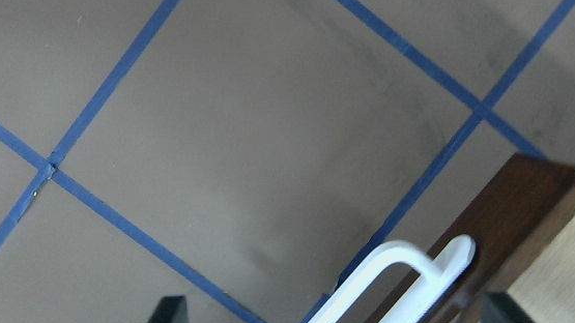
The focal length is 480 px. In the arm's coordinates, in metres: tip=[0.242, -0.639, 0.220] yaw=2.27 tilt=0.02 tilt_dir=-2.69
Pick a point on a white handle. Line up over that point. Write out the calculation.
White handle: at (438, 272)
Where the gripper would land: (309, 181)
Offset right in the picture ≈ 0.058 m
Offset up in the picture ≈ -0.019 m
Picture right, in the arm's axes = (cos(yaw), sin(yaw)) = (cos(2.27), sin(2.27)) = (-0.644, 0.765)
Picture up, in the arm's axes = (-sin(yaw), cos(yaw)) = (-0.765, -0.644)
Move = offset right × picture right + offset up × picture up = 0.058 × (-0.644, 0.765) + (-0.019) × (-0.765, -0.644) = (-0.023, 0.057) m
New position = tip + move = (0.242, -0.639) + (-0.023, 0.057) = (0.219, -0.582) m
Distance to move = √((-0.023)² + 0.057²) = 0.061 m
Already lined up (within 0.02 m)? 0.061 ≥ 0.02, so no
